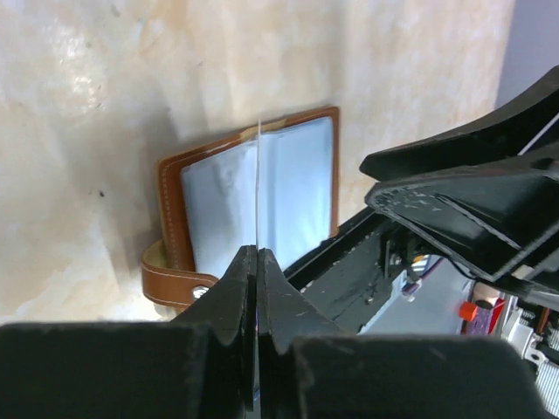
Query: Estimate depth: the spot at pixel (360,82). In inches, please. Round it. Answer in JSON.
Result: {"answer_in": 12}
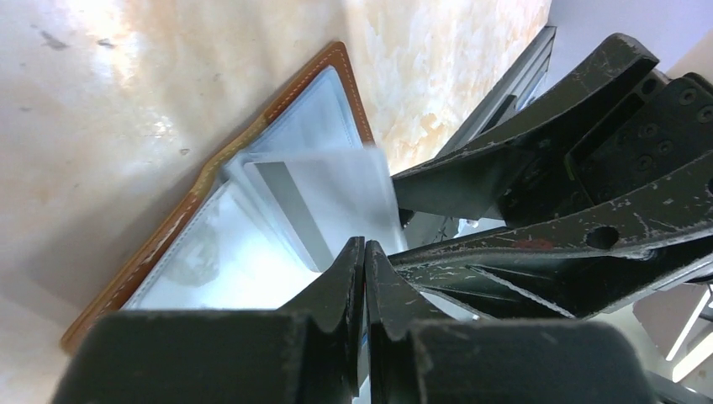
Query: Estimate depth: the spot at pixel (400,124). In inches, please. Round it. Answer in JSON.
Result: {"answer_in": 10}
